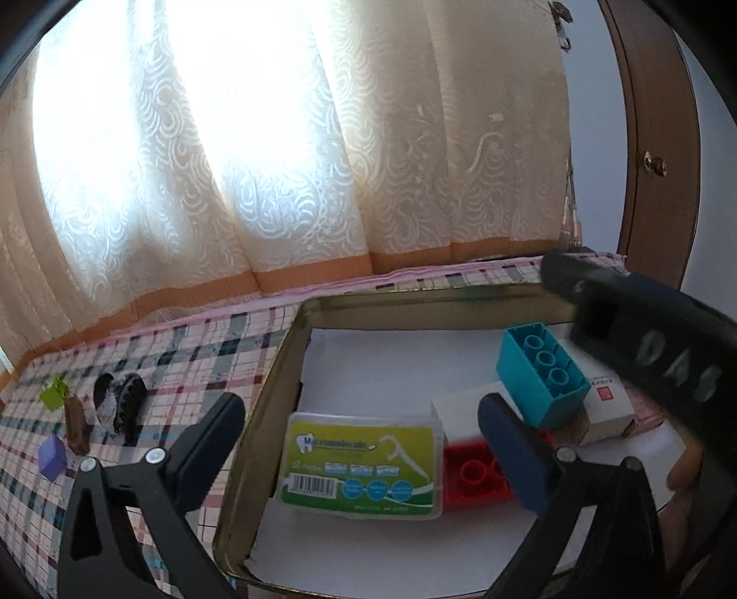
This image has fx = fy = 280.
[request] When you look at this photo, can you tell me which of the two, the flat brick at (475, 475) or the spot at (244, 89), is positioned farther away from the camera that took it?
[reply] The spot at (244, 89)
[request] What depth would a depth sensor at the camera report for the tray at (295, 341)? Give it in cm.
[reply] ~19.9 cm
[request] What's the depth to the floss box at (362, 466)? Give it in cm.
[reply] ~11.5 cm
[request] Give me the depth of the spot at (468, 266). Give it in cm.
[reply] ~33.7 cm
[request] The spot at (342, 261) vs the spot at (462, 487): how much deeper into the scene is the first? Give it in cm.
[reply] ~22.4 cm
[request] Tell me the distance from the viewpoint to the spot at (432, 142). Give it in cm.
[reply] ~26.1 cm
